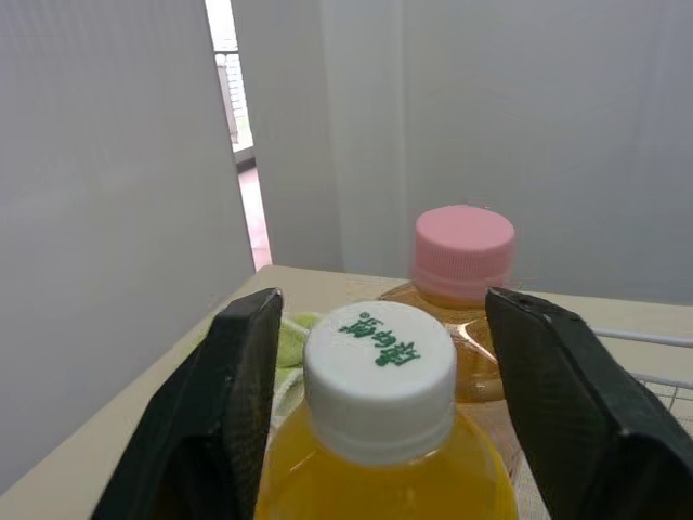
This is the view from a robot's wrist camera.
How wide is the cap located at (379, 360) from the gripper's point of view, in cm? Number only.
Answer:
2.8
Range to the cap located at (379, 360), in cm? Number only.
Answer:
7.9
